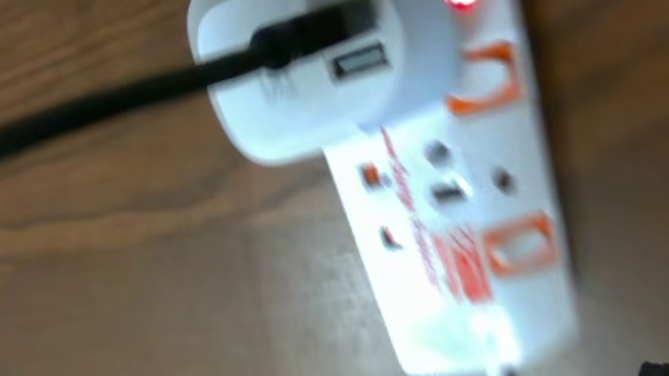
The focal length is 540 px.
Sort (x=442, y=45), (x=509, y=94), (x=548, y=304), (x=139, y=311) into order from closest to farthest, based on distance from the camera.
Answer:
(x=442, y=45) → (x=509, y=94) → (x=548, y=304) → (x=139, y=311)

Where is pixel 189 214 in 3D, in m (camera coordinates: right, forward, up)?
(-0.063, 0.234, -0.012)

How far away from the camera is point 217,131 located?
0.702 feet

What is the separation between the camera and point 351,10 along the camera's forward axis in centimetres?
10.8

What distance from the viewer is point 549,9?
0.544 feet

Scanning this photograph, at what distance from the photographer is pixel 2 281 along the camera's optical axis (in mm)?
287

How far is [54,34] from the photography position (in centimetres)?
21.9

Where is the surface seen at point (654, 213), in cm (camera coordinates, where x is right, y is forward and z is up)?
(10.7, 17.9, -0.8)

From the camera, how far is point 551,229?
17.0 centimetres

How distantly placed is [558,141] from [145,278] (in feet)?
0.622

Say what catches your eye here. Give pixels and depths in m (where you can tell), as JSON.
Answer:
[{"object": "white adapter", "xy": [307, 57]}, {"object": "white socket", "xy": [466, 182], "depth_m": 0.166}]

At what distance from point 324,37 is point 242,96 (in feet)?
0.147

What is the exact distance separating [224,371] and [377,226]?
13.5 cm

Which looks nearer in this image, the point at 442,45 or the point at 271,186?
the point at 442,45

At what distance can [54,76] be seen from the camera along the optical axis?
0.226 metres

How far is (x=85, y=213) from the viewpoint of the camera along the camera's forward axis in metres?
0.251

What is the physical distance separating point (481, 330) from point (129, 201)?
15.9 centimetres

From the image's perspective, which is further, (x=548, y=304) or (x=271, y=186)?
(x=271, y=186)
